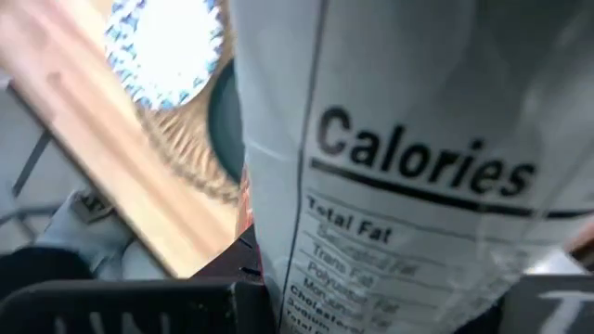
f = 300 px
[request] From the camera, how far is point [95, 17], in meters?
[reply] 0.486
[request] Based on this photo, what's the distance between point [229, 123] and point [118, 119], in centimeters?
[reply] 22.6
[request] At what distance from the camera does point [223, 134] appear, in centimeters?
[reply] 40.7
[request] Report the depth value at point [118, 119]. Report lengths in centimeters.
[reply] 49.9
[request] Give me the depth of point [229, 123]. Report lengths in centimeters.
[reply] 40.9
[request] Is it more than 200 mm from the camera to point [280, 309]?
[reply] nope
